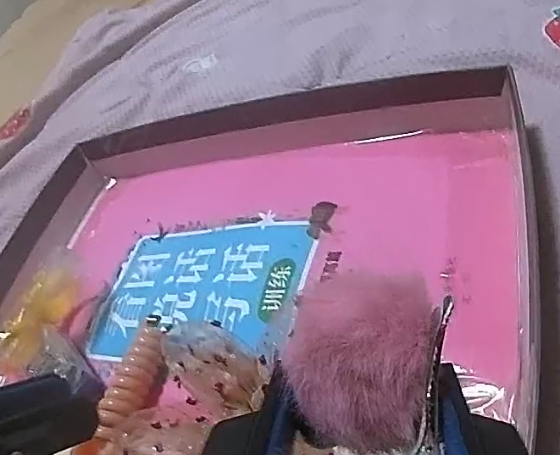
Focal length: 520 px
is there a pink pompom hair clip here yes
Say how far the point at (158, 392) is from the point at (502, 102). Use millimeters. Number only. 220
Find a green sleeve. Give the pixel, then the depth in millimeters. no green sleeve in view
